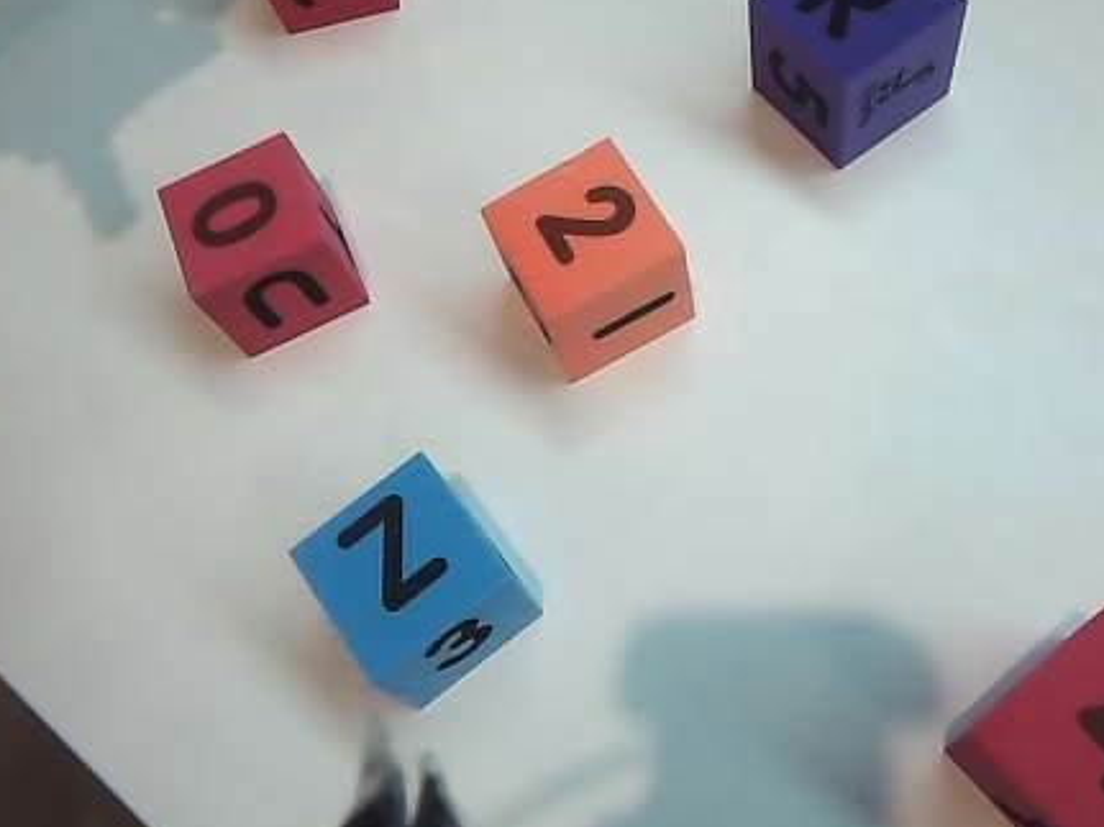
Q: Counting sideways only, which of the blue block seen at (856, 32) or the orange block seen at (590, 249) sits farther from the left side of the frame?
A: The blue block.
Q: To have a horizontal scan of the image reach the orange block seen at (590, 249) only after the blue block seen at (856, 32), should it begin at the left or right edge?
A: Right.
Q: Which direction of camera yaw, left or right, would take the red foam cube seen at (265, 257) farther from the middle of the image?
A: Right.
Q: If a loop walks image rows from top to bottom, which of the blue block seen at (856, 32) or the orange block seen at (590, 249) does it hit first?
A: The blue block.
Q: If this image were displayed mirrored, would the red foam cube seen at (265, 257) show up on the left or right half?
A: Right.
